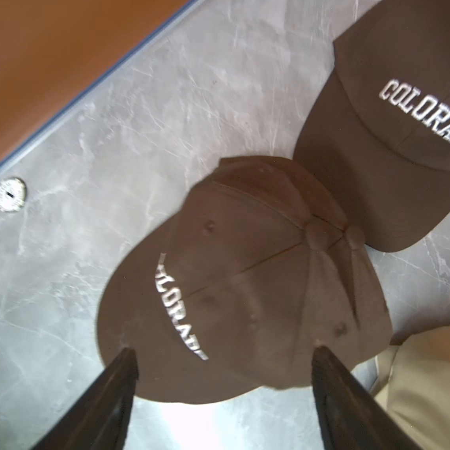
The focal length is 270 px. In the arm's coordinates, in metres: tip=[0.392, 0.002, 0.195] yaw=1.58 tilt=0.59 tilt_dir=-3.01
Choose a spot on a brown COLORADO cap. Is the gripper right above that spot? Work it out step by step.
Brown COLORADO cap: pixel (248, 282)
Where the gripper would land: (235, 314)
Gap right in the picture ~ 0.008 m
Gap up in the picture ~ 0.019 m
Picture right, in the arm's axes = (cos(yaw), sin(yaw)) = (cos(1.58), sin(1.58)) = (-0.009, 1.000)
Picture up, in the arm's axes = (-sin(yaw), cos(yaw)) = (-1.000, -0.009)
Move = gap right * picture right + gap up * picture up = 0.008 * (-0.009, 1.000) + 0.019 * (-1.000, -0.009) = (-0.019, 0.008) m
New position = tip + move = (0.392, 0.002) + (-0.019, 0.008) = (0.373, 0.010) m
Length of the move = sqrt((-0.019)**2 + 0.008**2) = 0.021 m
Lined up (within 0.02 m)? 0.021 >= 0.02, so no
